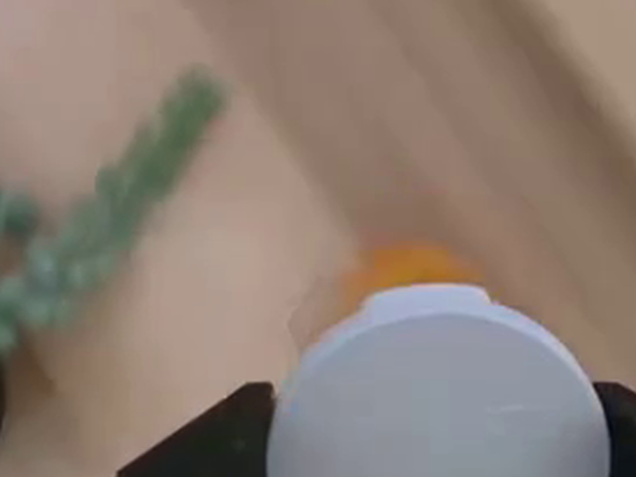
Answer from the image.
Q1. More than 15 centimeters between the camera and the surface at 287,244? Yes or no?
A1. Yes.

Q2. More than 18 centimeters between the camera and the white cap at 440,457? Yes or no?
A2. No.

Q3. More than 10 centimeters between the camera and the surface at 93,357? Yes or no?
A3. Yes.

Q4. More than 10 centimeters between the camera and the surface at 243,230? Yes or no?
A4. Yes.

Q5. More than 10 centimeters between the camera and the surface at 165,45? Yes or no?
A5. Yes.

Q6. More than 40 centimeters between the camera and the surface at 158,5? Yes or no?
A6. No.

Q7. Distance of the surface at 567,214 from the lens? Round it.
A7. 24 centimeters.

